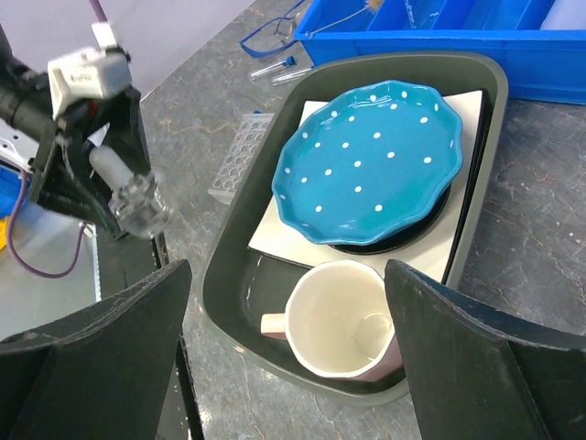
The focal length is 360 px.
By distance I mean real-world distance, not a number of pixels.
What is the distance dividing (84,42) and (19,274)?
1.629 feet

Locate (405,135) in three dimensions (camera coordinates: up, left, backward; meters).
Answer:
(0.086, -0.114, -0.359)

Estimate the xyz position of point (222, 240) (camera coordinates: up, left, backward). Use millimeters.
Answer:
(-22, 79, -409)

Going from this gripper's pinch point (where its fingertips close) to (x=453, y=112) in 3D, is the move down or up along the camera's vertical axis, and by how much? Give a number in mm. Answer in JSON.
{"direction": "up", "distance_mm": 119}

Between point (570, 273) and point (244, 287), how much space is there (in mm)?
320

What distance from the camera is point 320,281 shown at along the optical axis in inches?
10.89

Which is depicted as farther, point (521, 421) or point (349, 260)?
point (349, 260)

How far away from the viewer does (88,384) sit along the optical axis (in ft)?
0.24

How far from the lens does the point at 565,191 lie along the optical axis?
0.32 meters

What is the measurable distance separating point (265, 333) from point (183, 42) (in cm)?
75.2

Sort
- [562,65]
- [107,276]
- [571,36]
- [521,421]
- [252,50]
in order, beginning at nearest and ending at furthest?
[521,421]
[571,36]
[562,65]
[107,276]
[252,50]

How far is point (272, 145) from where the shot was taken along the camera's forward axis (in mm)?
445

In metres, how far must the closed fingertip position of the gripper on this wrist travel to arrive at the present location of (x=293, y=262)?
0.23

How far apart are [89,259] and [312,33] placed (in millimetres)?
522

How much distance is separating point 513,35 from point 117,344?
377 mm

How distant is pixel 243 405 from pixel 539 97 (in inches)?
17.29

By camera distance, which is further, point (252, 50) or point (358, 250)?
point (252, 50)

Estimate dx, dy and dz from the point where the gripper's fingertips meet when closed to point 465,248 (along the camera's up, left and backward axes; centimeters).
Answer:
(-0.1, -13.8, -12.8)

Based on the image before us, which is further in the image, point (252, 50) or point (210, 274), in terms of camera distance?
point (252, 50)

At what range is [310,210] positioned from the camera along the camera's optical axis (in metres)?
0.37

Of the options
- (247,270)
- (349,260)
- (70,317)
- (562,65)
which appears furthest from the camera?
(247,270)

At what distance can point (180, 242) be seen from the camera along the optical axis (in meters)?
0.53

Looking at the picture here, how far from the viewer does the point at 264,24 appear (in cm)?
67.6

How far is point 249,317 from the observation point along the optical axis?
1.350ft

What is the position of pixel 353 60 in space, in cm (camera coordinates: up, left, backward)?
(19.0, -7.4, -42.4)

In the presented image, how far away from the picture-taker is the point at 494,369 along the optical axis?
0.07 metres

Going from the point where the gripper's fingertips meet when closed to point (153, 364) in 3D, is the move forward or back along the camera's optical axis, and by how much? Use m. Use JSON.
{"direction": "back", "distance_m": 0.039}
